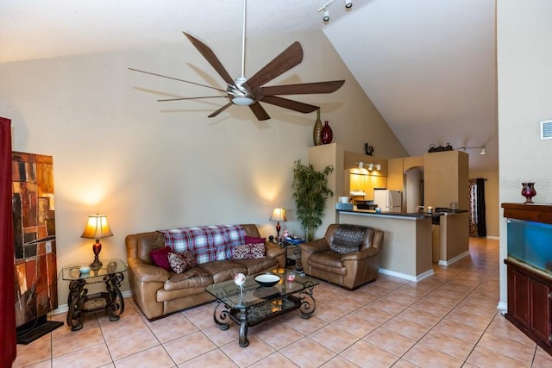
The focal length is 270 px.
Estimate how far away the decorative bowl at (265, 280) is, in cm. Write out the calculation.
Edges: (254, 279), (280, 280)
True size ≈ 29.5 cm
Size in pixels = √((280 - 254)² + (280 - 279)²) = 26 px
Distance = focal length · true size / size in pixels = 270 · 29.5 / 26 = 306.3 cm
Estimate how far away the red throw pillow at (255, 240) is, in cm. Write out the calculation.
Edges: (244, 239), (265, 239)
True size ≈ 34.7 cm
Size in pixels = 265 - 244 = 21 px
Distance = focal length · true size / size in pixels = 270 · 34.7 / 21 = 446.1 cm
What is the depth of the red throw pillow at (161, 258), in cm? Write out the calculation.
Edges: (167, 246), (167, 270)
True size ≈ 30.8 cm
Size in pixels = 270 - 246 = 24 px
Distance = focal length · true size / size in pixels = 270 · 30.8 / 24 = 346.5 cm
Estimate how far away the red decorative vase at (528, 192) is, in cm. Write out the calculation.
Edges: (528, 182), (528, 203)
True size ≈ 22.4 cm
Size in pixels = 203 - 182 = 21 px
Distance = focal length · true size / size in pixels = 270 · 22.4 / 21 = 288.0 cm
